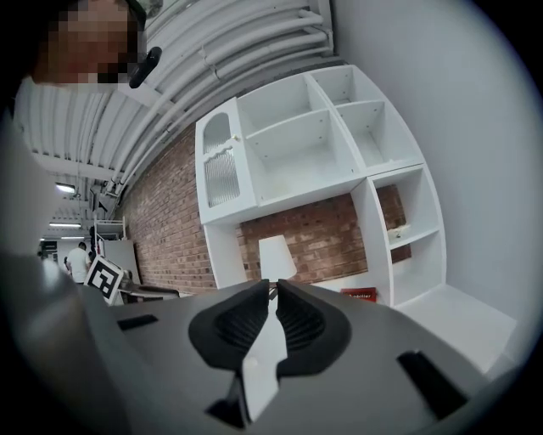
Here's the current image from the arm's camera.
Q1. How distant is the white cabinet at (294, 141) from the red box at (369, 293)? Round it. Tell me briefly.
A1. Somewhere around 82 centimetres.

